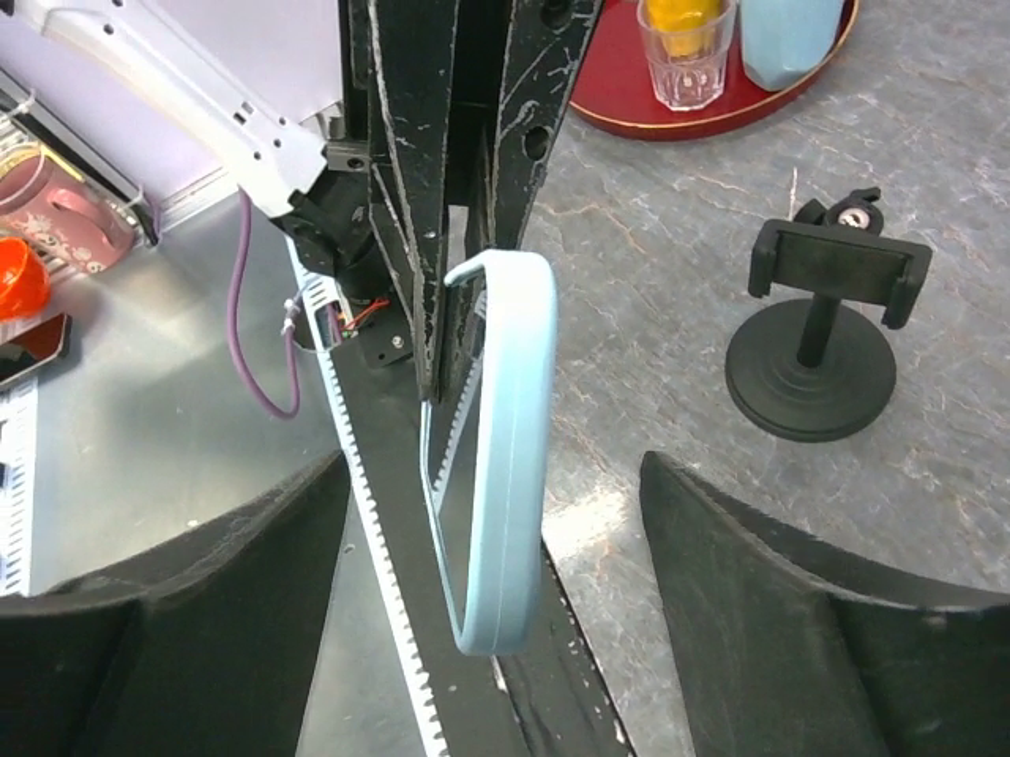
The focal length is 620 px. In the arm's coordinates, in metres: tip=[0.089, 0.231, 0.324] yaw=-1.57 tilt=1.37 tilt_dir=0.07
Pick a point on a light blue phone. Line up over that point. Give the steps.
Light blue phone: pixel (485, 492)
Spot straight below the gripper: (640, 623)
Gap right in the picture ≈ 0.012 m (measured in the arm's xy plane; from this camera angle, the point appears left of the landing spot)
Gap up in the picture ≈ -0.021 m (measured in the arm's xy plane; from this camera angle, the point appears above the landing spot)
Picture right, in the arm's axes = (cos(yaw), sin(yaw)) = (cos(-1.57), sin(-1.57)) = (0.001, -1.000)
Picture up, in the arm's axes = (-sin(yaw), cos(yaw)) = (1.000, 0.001)
Move = gap right × picture right + gap up × picture up = 0.012 × (0.001, -1.000) + (-0.021) × (1.000, 0.001) = (-0.021, -0.012) m
Goal = tip + move = (0.089, 0.231) + (-0.021, -0.012) = (0.068, 0.219) m
Length of the move = √((-0.021)² + (-0.012)²) = 0.024 m
Lined up already (within 0.02 m)? 0.024 ≥ 0.02, so no
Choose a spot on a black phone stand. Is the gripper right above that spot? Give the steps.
Black phone stand: pixel (811, 369)
Spot straight below the gripper: (640, 623)
Gap right in the picture ≈ 0.139 m
Gap up in the picture ≈ 0.159 m
Picture right, in the arm's axes = (cos(yaw), sin(yaw)) = (cos(-1.57), sin(-1.57)) = (0.001, -1.000)
Picture up, in the arm's axes = (-sin(yaw), cos(yaw)) = (1.000, 0.001)
Move = gap right × picture right + gap up × picture up = 0.139 × (0.001, -1.000) + 0.159 × (1.000, 0.001) = (0.159, -0.139) m
Goal = tip + move = (0.089, 0.231) + (0.159, -0.139) = (0.248, 0.092) m
Length of the move = √(0.159² + (-0.139)²) = 0.211 m
Lined up (within 0.02 m)? 0.211 ≥ 0.02, so no
